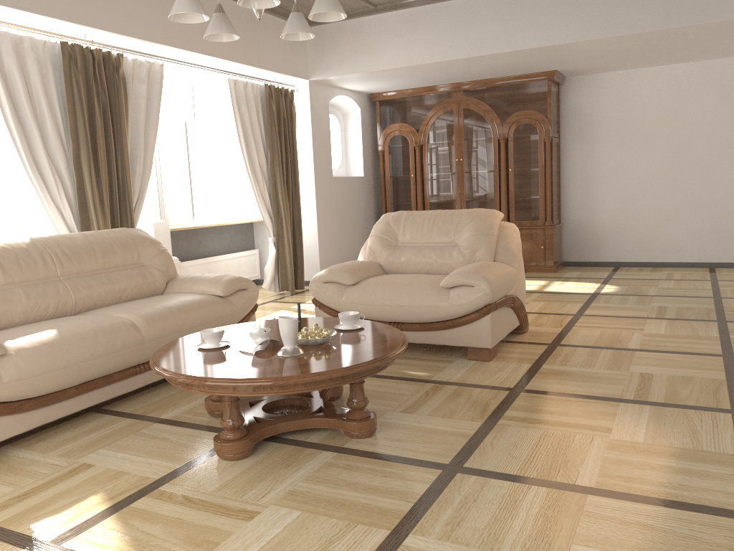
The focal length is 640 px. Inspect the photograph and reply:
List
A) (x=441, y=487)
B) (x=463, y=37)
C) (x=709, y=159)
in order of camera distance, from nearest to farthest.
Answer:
1. (x=441, y=487)
2. (x=463, y=37)
3. (x=709, y=159)

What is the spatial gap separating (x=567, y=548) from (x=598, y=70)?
6.64 metres

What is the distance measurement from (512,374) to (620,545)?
68.1 inches

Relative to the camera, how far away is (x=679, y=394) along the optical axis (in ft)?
10.2

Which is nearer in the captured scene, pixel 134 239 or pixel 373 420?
pixel 373 420

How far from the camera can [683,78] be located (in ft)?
23.4

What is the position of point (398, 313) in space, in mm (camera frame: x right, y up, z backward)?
(199, -245, -4062)

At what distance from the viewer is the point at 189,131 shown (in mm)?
6802

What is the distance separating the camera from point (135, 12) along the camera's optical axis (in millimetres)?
4838

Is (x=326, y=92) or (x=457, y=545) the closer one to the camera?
(x=457, y=545)

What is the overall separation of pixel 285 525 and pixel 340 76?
564cm

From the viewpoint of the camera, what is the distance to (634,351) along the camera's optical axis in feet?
12.9

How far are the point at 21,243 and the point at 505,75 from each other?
221 inches

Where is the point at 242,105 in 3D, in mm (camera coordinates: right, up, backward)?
(-1228, 1681, -6277)

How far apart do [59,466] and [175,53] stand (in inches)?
153

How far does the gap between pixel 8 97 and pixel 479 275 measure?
3.23m

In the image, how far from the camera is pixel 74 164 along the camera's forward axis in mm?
4513

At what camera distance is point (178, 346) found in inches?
117

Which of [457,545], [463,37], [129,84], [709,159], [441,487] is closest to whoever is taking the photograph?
[457,545]

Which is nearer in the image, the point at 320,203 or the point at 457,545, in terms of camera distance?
the point at 457,545

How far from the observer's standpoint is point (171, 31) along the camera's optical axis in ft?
17.0

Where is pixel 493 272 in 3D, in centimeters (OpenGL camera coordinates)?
(78, 2, -394)

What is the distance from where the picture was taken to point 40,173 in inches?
173
